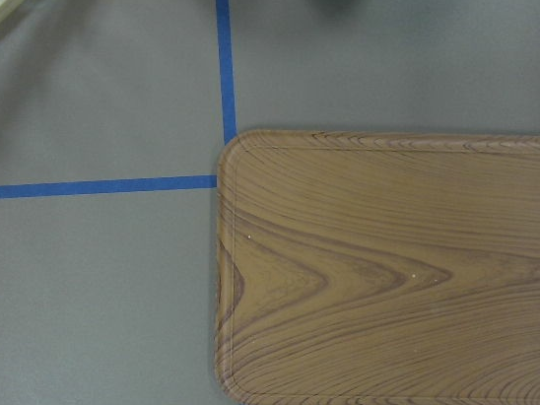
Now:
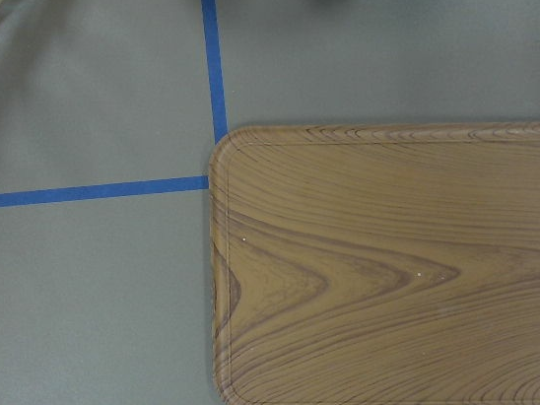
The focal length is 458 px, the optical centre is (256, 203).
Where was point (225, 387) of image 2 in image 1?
[226, 378]
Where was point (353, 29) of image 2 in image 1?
[359, 41]
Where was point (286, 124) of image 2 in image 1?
[293, 129]
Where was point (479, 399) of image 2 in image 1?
[466, 396]
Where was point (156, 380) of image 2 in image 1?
[159, 370]
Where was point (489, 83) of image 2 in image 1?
[485, 97]
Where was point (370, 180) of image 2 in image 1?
[370, 185]
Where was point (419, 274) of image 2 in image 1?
[414, 275]
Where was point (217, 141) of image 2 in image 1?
[226, 142]
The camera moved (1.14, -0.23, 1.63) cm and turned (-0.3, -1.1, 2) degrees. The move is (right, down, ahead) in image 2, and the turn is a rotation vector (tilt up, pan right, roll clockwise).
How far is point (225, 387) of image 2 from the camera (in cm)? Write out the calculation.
Same point in image 1: (226, 378)
Lens distortion: small
Corrected for the turn = (226, 378) rotated by (0.3, 1.1, -2) degrees = (241, 376)
Shift in x = 241 - 225 = 16 px
Pixels from centre = 241 - 256 = -15 px
Depth = (focal length * move right - pixels from centre * move ahead) / shift = (458 * 1.14 - (-15) * 1.63) / 16 = (522.12 - (-24.45)) / 16 = 546.57 / 16 = 34.2 cm
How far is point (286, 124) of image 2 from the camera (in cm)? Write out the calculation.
Same point in image 1: (293, 129)
Lens distortion: small
Corrected for the turn = (293, 129) rotated by (0.3, 1.1, -2) degrees = (299, 125)
Shift in x = 299 - 286 = 13 px
Pixels from centre = 299 - 256 = 43 px
Depth = (focal length * move right - pixels from centre * move ahead) / shift = (458 * 1.14 - 43 * 1.63) / 13 = (522.12 - 70.09) / 13 = 452.03 / 13 = 34.8 cm
